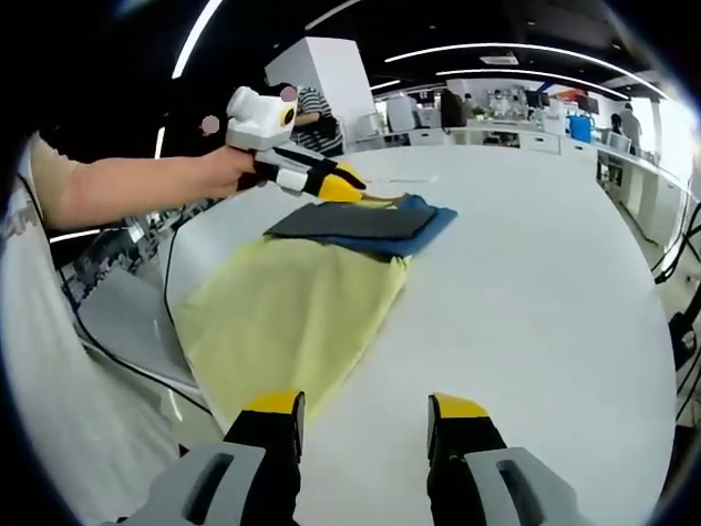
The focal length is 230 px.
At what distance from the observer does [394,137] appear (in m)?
2.552

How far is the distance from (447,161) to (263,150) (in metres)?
0.603

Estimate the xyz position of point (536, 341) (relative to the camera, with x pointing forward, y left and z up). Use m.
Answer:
(0.127, -0.139, -0.056)

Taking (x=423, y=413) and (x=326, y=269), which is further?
(x=326, y=269)

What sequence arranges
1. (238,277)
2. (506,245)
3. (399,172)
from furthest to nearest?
(399,172) → (238,277) → (506,245)

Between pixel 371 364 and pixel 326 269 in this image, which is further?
pixel 326 269

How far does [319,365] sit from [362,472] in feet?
0.299

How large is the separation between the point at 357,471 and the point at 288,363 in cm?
10.8

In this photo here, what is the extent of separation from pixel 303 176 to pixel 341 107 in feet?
10.136

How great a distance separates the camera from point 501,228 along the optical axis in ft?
0.865

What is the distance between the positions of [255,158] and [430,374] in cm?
26.8

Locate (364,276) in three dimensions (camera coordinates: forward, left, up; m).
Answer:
(0.254, -0.016, -0.014)

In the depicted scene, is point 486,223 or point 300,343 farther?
point 486,223

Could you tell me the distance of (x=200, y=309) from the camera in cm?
30.8

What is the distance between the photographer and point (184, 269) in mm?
513

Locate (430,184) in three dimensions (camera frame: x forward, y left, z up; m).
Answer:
(0.477, -0.173, 0.176)

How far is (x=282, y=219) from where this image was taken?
0.498 m

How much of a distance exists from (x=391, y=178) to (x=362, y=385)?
21.29 inches

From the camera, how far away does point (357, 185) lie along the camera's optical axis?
281mm

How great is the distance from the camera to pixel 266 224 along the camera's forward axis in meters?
0.555

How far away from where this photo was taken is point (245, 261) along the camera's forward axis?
393 millimetres

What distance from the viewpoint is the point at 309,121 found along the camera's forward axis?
4.846ft

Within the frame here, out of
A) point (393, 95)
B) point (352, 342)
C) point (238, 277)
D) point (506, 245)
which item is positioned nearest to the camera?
point (352, 342)
